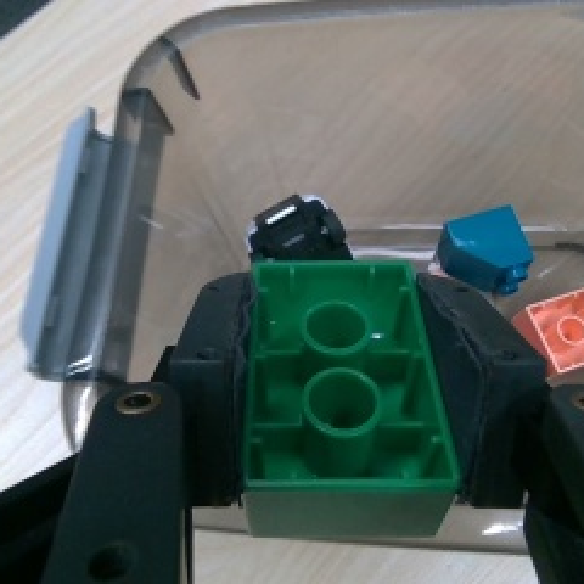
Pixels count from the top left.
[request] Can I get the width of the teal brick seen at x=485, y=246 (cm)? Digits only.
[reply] 3.9
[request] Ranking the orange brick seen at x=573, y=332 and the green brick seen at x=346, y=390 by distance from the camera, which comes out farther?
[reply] orange brick
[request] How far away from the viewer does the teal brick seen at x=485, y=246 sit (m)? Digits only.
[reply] 0.236
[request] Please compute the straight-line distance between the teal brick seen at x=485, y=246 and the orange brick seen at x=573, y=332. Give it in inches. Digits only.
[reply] 2.1
